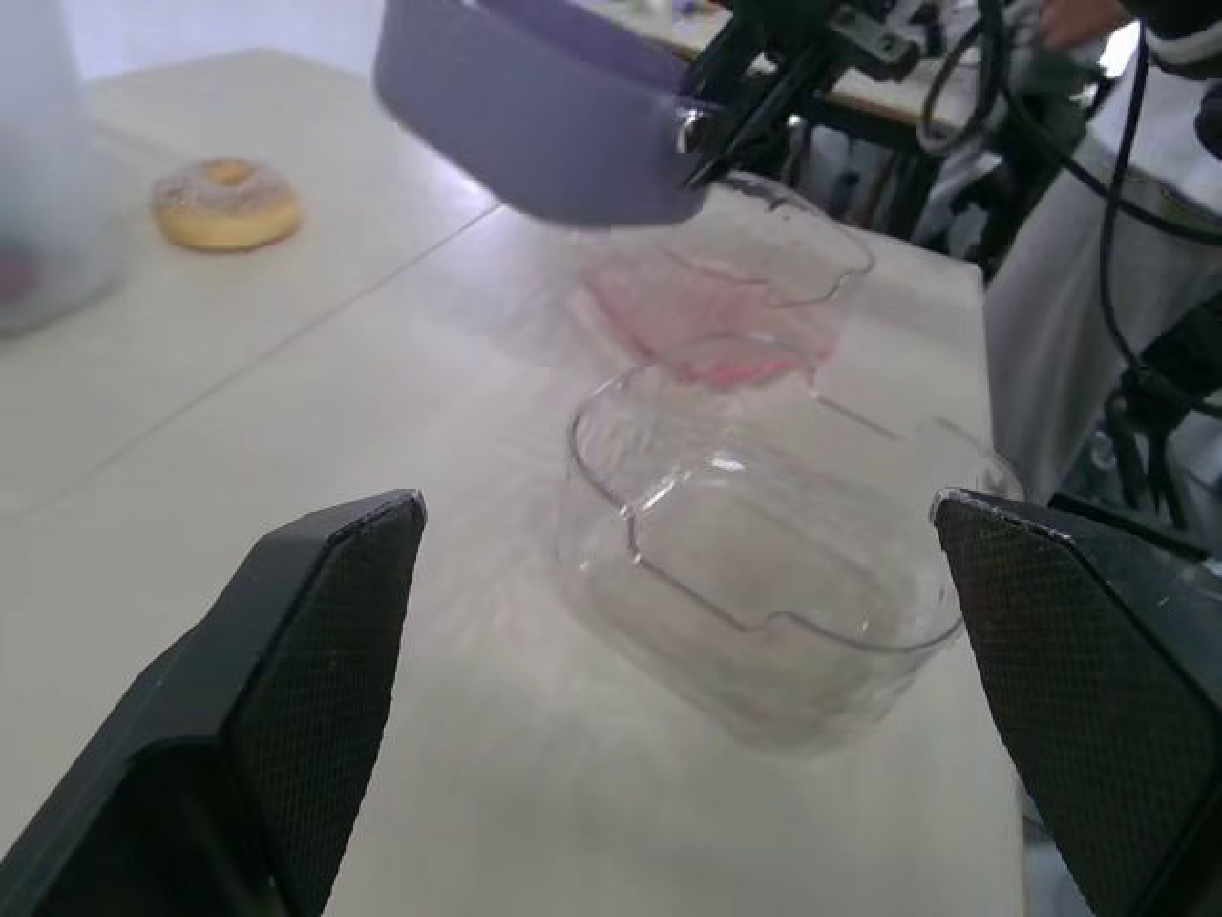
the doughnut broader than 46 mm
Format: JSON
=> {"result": true}
